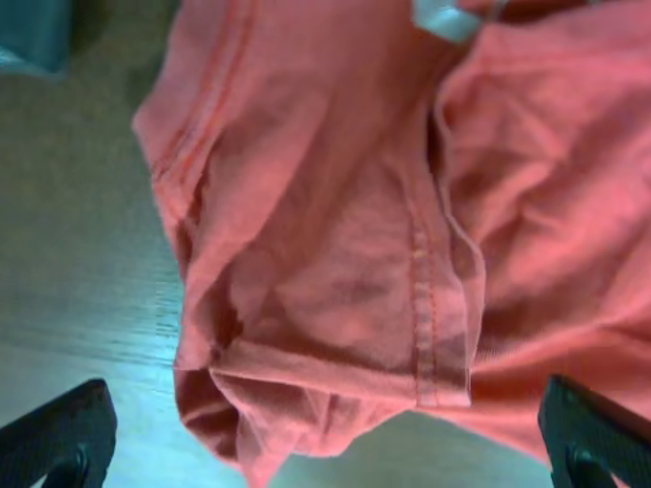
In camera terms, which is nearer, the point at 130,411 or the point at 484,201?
the point at 484,201

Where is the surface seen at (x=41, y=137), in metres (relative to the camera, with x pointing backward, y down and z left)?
(-0.177, -0.043, 0.114)

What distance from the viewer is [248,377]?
0.516 ft

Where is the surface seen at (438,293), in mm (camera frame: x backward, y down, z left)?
(-133, 15, -34)

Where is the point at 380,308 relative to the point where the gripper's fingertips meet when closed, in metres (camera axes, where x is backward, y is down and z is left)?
(-0.045, -0.013, -0.017)

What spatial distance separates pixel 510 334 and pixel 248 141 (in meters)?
0.110

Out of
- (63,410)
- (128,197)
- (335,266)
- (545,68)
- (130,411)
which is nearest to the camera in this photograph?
(63,410)

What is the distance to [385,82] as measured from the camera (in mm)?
132

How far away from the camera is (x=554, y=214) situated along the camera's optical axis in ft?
0.426

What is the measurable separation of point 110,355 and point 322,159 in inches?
6.03

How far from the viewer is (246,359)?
0.510 feet

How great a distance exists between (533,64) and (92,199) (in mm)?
169

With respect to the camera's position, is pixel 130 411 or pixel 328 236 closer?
pixel 328 236

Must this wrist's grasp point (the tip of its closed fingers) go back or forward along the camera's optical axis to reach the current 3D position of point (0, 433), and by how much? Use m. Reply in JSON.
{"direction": "back", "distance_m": 0.026}

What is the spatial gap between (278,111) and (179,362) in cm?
11.1

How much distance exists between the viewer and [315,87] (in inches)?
5.55

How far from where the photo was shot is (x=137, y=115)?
0.150 metres

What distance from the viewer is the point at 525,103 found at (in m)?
0.118

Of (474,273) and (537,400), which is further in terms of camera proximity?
(537,400)

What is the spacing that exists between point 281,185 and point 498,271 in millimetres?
77

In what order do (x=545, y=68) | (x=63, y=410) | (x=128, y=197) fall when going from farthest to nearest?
(x=128, y=197) → (x=545, y=68) → (x=63, y=410)

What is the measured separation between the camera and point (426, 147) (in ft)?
0.423

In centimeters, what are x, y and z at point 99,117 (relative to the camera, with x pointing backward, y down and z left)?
(-16.7, -4.8, 8.6)

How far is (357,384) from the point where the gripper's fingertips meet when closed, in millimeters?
53

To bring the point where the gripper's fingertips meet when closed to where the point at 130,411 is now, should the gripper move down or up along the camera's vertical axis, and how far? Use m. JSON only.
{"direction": "down", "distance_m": 0.055}

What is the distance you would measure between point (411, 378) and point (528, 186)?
6.9 cm

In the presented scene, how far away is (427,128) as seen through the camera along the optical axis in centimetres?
12.9
